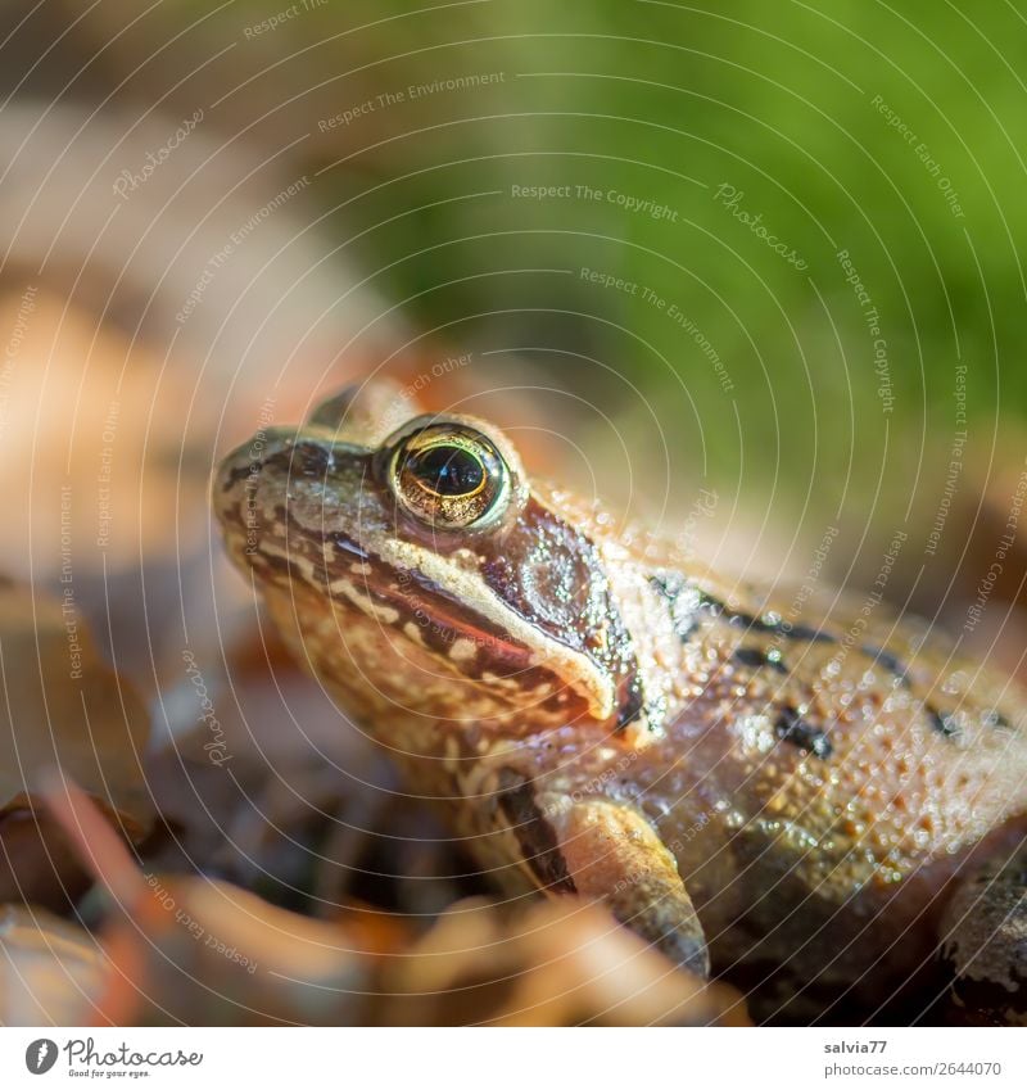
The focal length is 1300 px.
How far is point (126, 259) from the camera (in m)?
0.057
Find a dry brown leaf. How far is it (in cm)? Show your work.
Position in the image: (543, 975)
Opposite edges: (389, 964), (741, 998)
Size in the image = √((741 - 389)² + (998 - 964)²) = 354 px
Actual size ≈ 1.6 cm
Distance = focal length · actual size / size in the image = 1300 · 1.6 / 354 = 5.9 cm
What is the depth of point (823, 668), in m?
0.064
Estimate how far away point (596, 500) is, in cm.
6.3
